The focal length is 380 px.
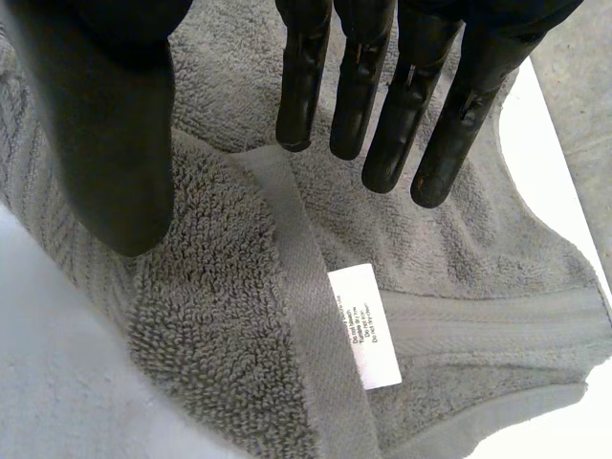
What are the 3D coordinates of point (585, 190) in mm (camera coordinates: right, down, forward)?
(392, -49, 516)

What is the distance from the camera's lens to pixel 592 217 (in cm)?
50.5

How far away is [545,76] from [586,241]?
266 millimetres

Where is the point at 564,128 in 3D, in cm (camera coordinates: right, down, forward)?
(38.4, -14.4, 54.7)

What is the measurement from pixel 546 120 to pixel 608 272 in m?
0.22

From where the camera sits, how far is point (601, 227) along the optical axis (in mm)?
497

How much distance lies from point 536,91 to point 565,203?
0.18 metres

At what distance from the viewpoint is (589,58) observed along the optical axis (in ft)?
1.76

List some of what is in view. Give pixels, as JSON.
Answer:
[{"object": "flat woven hem band", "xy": [300, 287]}, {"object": "white care label", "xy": [365, 324]}]

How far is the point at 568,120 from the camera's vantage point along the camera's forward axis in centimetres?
54.6

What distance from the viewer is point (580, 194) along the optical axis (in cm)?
51.9

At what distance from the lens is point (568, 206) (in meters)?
0.50

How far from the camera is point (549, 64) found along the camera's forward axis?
0.58 meters

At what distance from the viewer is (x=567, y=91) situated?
1.808ft
